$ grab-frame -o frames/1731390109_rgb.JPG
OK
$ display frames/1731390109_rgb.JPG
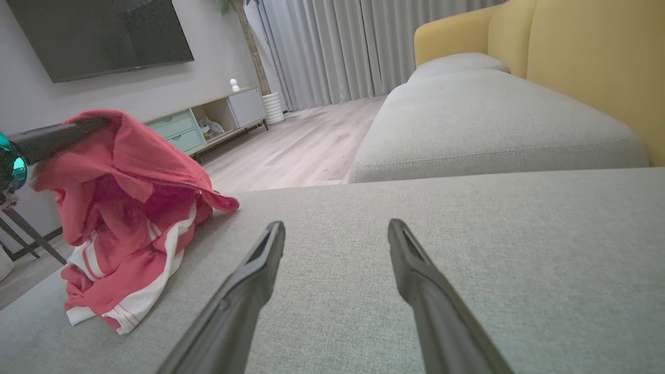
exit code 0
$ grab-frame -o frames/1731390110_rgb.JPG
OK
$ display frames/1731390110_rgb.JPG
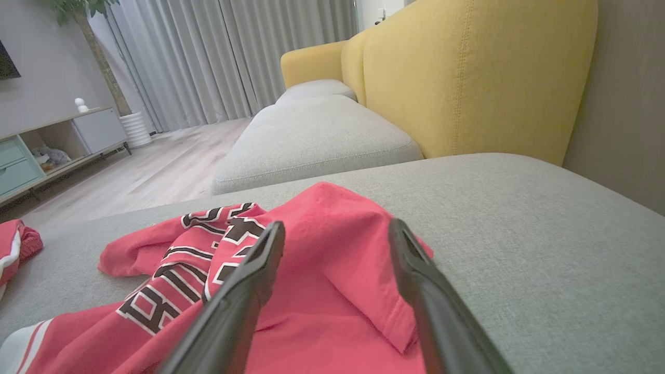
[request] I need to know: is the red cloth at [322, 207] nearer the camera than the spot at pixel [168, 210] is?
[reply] Yep
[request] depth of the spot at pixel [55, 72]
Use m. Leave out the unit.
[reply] 2.235
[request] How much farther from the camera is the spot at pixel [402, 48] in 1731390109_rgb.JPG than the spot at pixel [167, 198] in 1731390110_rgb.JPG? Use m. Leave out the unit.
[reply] 1.692
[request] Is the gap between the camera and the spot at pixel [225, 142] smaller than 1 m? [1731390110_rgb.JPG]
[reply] Nope
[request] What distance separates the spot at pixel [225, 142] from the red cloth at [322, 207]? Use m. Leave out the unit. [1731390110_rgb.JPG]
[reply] 2.567
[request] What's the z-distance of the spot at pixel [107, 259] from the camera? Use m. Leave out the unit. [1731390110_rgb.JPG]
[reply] 0.251
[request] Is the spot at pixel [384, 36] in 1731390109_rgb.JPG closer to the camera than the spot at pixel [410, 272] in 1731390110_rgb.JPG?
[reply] Nope
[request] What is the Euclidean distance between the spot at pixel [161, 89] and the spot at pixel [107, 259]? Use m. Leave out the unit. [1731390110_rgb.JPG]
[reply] 4.086
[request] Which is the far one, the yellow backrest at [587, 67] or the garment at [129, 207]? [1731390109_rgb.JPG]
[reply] yellow backrest
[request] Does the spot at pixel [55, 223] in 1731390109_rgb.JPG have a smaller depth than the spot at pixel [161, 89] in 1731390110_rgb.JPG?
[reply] Yep
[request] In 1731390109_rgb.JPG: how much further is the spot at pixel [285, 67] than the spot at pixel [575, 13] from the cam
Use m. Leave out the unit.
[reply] 3.039
